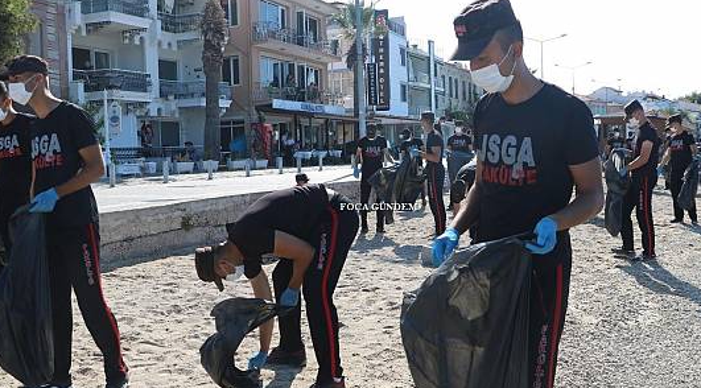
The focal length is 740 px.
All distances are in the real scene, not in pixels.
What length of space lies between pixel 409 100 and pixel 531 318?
193 feet

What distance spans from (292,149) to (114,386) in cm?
3230

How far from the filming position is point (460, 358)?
2401mm

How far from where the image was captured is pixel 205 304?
21.9 feet

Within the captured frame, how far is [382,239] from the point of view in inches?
428

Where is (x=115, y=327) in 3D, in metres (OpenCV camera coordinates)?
(-1.34, 0.77, 4.27)

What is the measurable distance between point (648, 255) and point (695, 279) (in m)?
1.10

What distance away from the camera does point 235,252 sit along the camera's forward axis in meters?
3.90

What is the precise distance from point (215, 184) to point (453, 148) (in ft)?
27.0

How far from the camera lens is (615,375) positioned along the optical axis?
443 cm

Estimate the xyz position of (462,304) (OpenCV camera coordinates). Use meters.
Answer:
(0.37, 0.36, 2.42)

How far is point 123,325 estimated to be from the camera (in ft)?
19.4

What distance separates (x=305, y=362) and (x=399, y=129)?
54633 mm

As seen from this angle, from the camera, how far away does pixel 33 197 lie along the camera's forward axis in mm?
4124

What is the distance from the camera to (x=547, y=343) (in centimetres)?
254

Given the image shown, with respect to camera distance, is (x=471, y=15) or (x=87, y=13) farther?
(x=87, y=13)

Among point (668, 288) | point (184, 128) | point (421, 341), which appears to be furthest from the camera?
point (184, 128)

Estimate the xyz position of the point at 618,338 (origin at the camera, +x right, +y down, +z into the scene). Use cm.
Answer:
(195, 105, 529)

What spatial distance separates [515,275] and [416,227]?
9806 millimetres

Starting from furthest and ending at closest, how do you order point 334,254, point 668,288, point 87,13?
point 87,13, point 668,288, point 334,254

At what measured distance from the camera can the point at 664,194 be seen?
19.1 metres

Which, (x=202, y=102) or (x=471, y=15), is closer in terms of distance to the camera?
(x=471, y=15)

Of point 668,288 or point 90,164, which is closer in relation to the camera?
point 90,164
